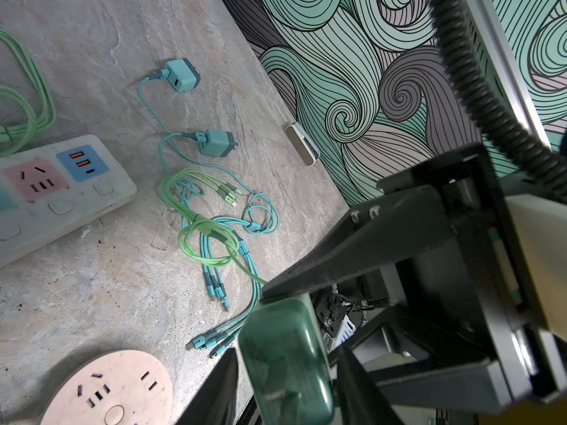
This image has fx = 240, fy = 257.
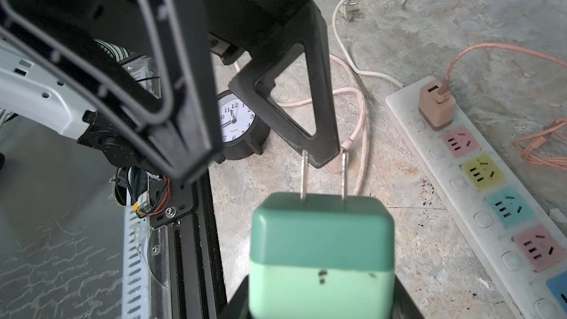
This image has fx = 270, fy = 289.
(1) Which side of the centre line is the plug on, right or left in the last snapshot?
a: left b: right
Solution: b: right
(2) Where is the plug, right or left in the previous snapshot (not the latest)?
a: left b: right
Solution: a: left
